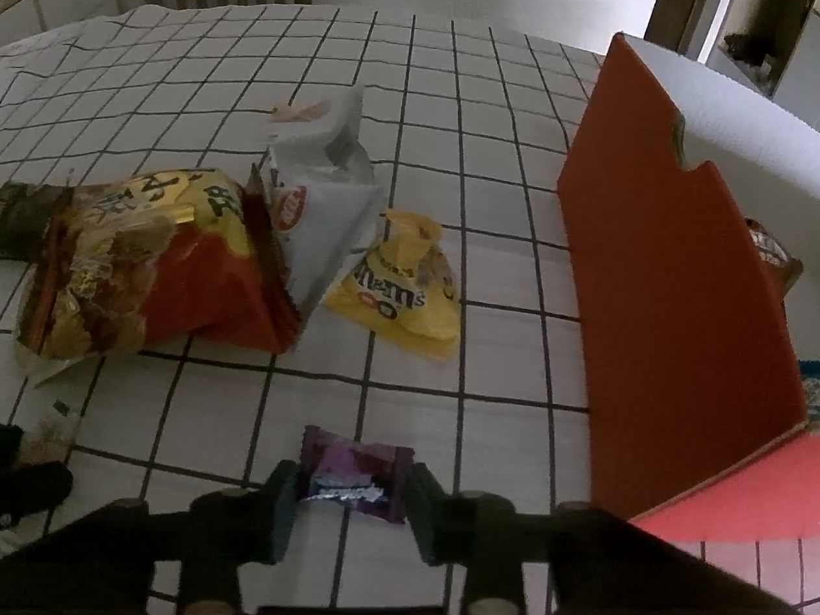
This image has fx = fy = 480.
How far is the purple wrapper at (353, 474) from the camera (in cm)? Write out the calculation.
Actual span ≈ 2.3 cm
Edge pixels: (347, 506), (361, 443)
Span in pixels = √((361 − 347)² + (506 − 443)²) = 65 px
Depth = focal length × actual span / span in pixels = 480 × 2.3 / 65 = 17.0 cm
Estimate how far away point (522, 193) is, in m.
0.252
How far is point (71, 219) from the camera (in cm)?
15.8
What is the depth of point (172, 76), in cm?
31.8
